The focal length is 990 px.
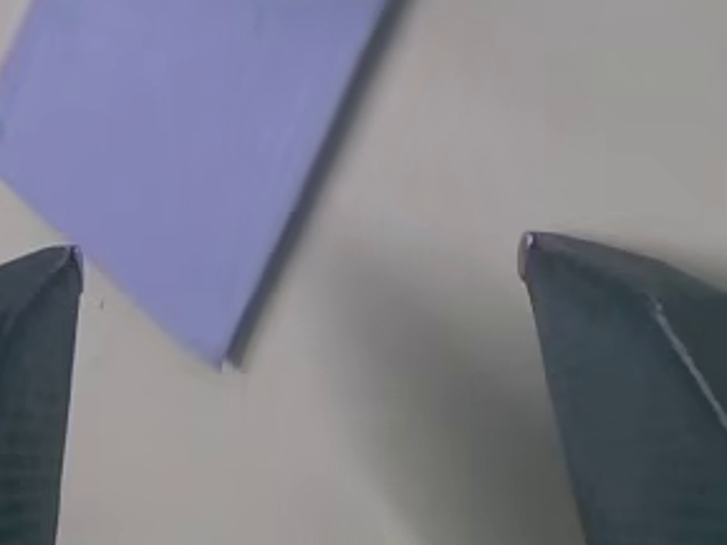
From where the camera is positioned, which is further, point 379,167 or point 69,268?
point 379,167

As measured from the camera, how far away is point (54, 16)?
17.9 cm

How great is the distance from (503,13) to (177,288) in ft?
0.210

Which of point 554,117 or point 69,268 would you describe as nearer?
point 69,268

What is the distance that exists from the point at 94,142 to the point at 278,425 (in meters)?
0.062

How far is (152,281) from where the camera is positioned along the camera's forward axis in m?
0.153

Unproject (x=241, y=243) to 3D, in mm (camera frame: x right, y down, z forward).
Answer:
(-18, -4, 142)

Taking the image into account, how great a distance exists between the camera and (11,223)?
0.182 metres

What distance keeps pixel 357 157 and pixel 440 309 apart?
24 mm

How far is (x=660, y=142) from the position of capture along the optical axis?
0.109 m

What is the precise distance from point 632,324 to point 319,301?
0.062 metres

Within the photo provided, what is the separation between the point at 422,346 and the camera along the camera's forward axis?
0.125 m

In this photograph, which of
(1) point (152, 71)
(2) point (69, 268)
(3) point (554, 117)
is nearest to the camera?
(2) point (69, 268)

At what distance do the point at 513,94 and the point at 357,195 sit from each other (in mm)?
25

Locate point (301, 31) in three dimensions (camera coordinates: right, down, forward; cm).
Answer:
(-0.9, -3.4, 13.6)

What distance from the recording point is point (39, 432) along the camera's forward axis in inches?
3.10

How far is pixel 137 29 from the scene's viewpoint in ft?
0.527

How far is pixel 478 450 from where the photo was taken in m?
0.119

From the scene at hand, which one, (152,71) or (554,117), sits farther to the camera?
(152,71)

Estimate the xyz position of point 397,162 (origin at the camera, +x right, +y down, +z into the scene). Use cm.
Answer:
(0.4, -1.4, 12.9)

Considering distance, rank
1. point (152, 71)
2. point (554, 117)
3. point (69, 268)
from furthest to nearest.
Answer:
point (152, 71)
point (554, 117)
point (69, 268)

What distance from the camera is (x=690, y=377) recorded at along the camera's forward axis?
0.073 metres
